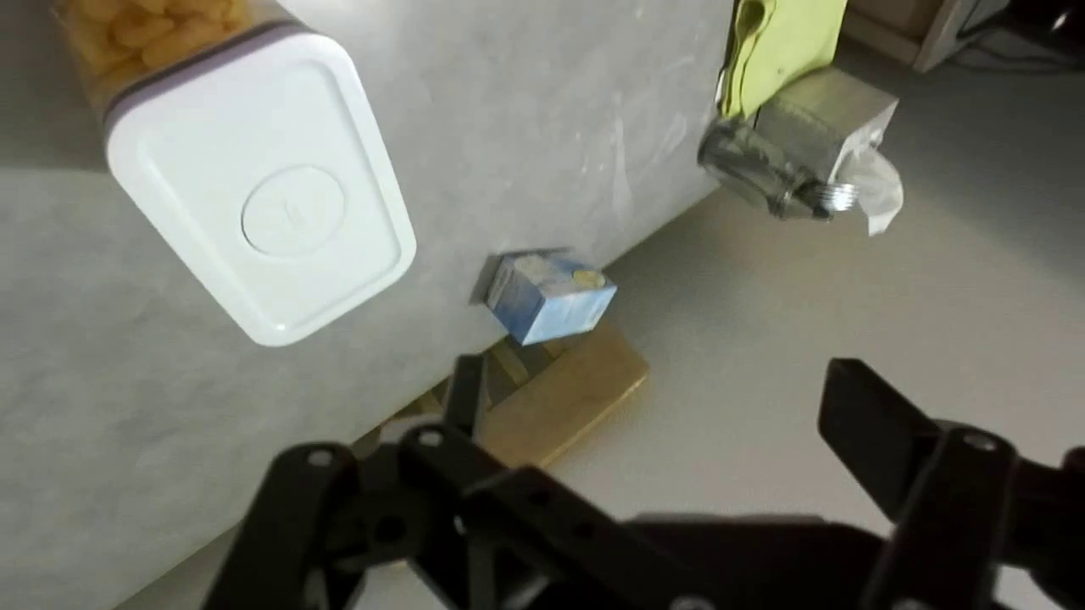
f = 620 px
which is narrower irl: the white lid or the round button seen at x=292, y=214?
round button

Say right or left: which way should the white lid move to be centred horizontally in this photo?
right

